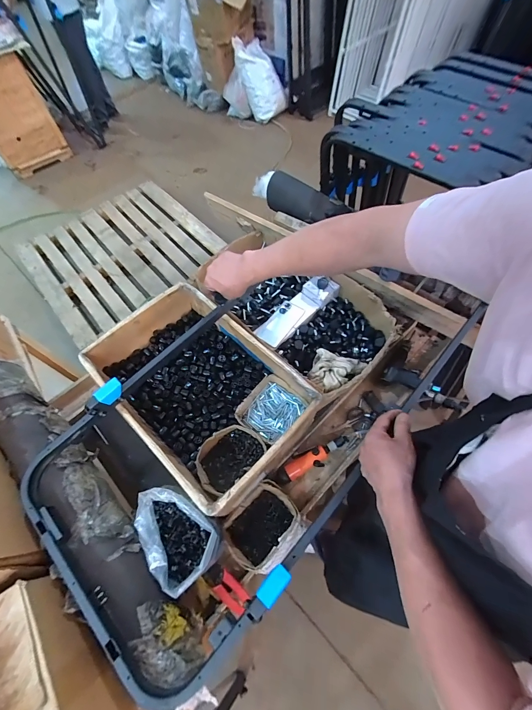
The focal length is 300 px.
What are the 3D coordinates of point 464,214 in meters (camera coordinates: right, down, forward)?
(0.209, -0.148, 0.313)

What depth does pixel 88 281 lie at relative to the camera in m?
1.87

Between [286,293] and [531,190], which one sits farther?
[286,293]

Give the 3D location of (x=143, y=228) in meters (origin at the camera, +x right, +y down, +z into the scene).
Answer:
(-0.876, -0.908, 2.134)

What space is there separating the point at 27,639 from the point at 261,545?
422mm

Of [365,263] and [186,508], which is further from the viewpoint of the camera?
[186,508]

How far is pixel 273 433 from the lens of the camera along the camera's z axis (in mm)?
767

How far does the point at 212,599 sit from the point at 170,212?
7.518 ft

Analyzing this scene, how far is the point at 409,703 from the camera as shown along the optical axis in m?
1.01

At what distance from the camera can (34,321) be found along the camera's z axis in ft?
5.88

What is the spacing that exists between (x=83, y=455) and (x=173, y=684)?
1.439ft

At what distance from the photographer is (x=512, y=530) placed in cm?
27.6

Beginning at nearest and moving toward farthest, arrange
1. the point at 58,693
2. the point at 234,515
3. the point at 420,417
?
the point at 58,693
the point at 234,515
the point at 420,417

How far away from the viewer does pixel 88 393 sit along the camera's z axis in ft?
3.10

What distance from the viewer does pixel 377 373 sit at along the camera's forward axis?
0.91m

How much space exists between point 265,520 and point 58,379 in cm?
103.3

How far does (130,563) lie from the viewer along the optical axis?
554 millimetres

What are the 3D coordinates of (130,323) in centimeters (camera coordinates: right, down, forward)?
(-36.7, -8.6, 80.4)

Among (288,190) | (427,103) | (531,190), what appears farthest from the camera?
(288,190)

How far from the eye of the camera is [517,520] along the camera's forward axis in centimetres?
27.3

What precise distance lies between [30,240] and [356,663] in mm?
2912

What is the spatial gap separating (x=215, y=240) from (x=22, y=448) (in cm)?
168.3

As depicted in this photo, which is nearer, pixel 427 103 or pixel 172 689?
pixel 172 689
